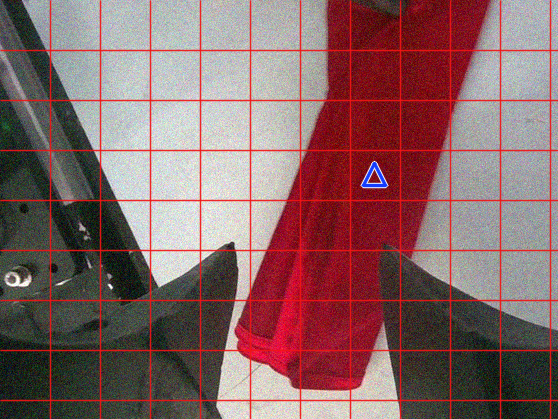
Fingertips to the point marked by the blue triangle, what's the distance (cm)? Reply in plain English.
The fingertips are 7.4 cm from the point marked by the blue triangle.

